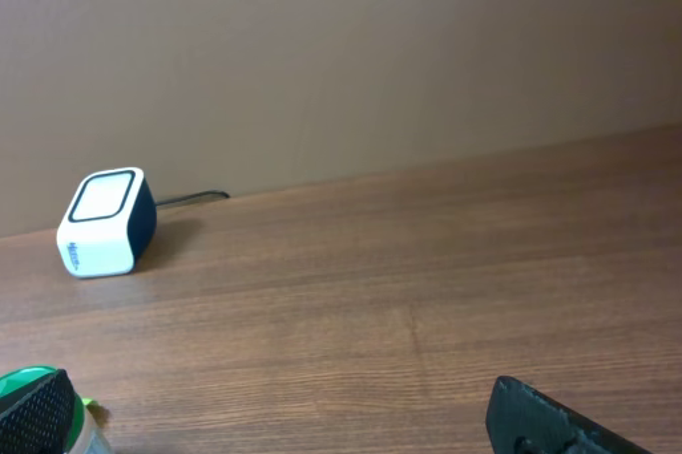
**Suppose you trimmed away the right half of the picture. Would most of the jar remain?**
yes

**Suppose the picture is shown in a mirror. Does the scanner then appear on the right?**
yes

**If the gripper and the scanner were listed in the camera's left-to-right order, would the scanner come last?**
no

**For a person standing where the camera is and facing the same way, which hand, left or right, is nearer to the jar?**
left

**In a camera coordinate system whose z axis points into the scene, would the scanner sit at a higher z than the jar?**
yes

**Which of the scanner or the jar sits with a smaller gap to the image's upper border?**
the scanner

